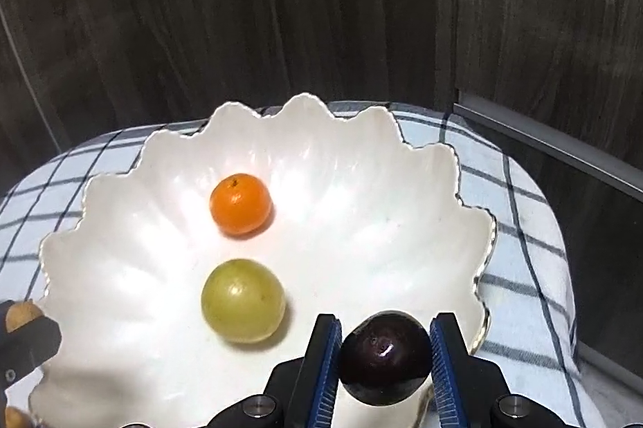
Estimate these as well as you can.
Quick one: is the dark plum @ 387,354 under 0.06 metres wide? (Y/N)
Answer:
Y
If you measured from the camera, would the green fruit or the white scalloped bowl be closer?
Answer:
The green fruit
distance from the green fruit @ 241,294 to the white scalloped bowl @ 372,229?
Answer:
~0.107 metres
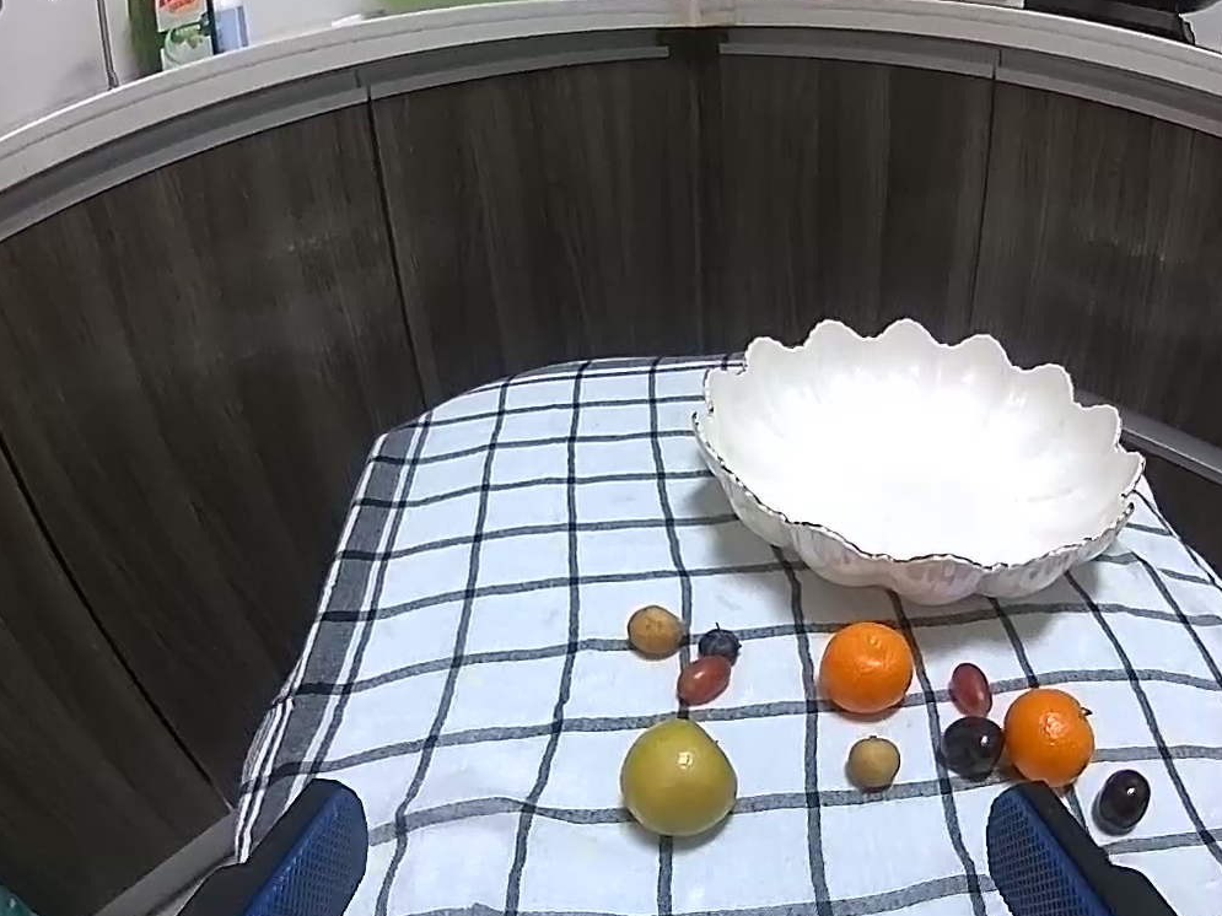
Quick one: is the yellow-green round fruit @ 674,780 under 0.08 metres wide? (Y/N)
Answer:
Y
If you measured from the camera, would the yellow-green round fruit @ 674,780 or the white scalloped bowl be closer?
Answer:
The yellow-green round fruit
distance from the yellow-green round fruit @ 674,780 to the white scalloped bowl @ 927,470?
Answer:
~0.318 metres
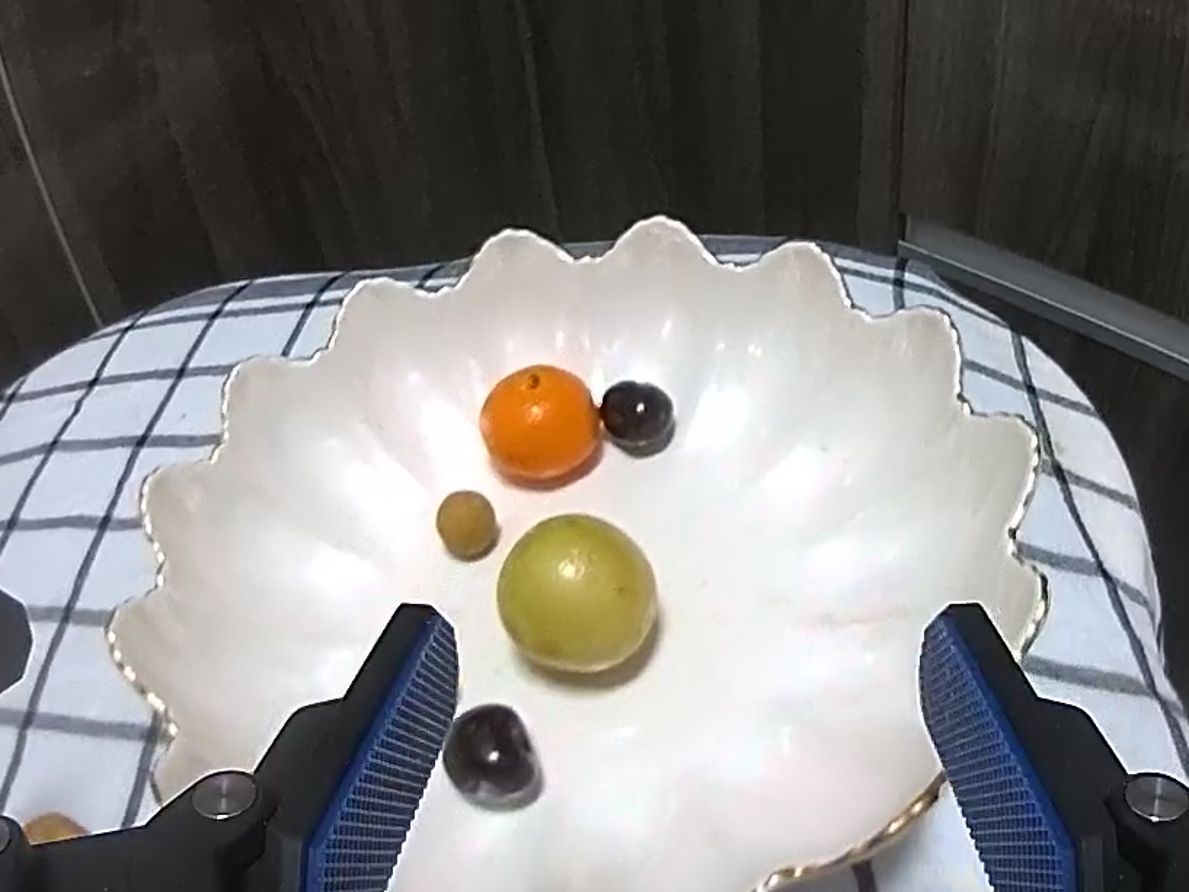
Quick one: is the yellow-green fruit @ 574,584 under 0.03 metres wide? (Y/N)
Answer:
N
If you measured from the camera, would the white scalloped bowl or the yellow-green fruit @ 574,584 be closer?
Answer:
The yellow-green fruit
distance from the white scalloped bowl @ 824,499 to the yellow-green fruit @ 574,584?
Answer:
~0.106 metres
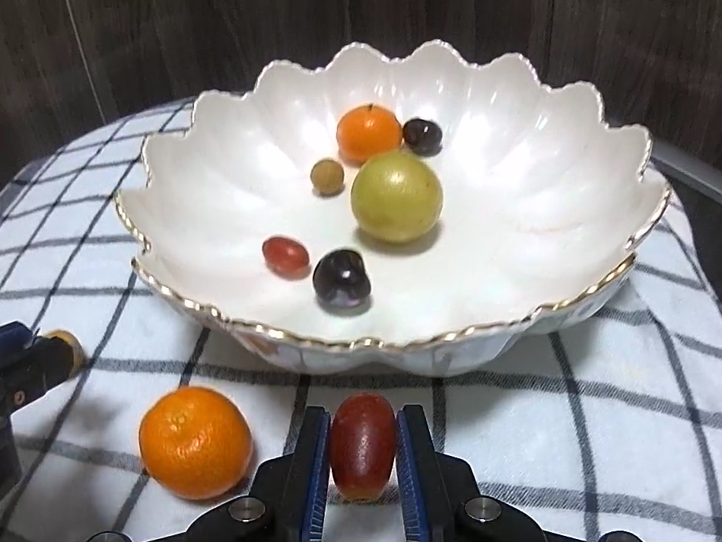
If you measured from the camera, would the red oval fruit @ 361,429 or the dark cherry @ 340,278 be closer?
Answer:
The red oval fruit
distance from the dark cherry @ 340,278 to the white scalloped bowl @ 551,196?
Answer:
~0.146 metres
